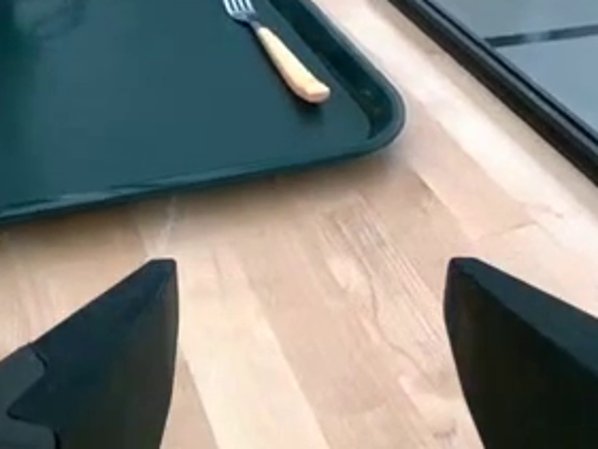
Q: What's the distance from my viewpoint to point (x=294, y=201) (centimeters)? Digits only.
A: 41.3
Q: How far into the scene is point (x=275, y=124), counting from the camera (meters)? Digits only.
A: 0.467
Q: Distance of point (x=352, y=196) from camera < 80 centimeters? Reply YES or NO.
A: YES
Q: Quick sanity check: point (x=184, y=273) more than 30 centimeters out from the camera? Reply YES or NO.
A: YES
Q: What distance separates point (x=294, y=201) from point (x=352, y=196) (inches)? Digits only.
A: 1.4
